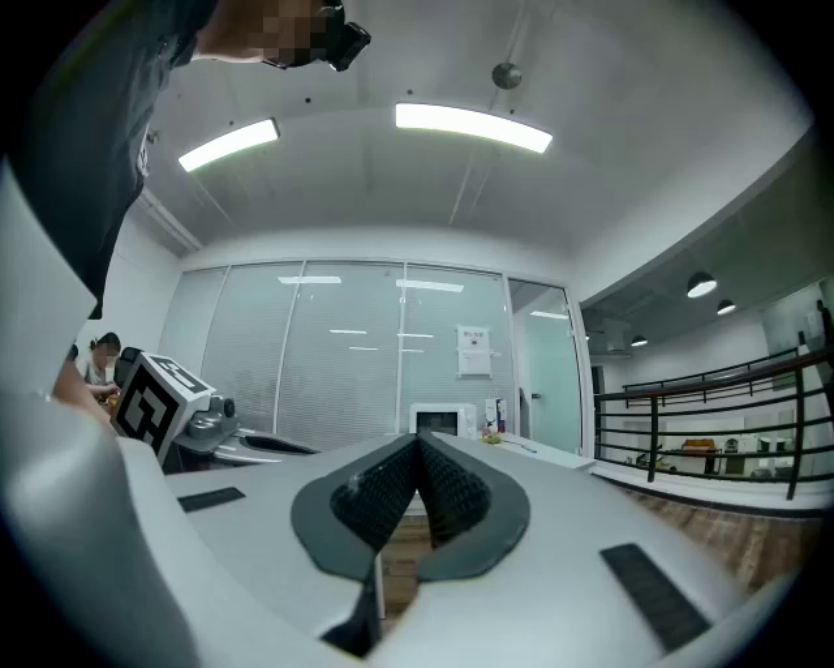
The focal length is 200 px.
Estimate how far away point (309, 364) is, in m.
1.630
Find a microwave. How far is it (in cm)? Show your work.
Location: (447, 418)
Edge pixels: (409, 421), (474, 421)
Apparent size = 474 − 409 = 65 px
Real size ≈ 41.8 cm
Depth = focal length × real size / apparent size = 200 × 41.8 / 65 = 128.6 cm
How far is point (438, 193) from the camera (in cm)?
221.5
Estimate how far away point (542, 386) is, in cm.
234.0
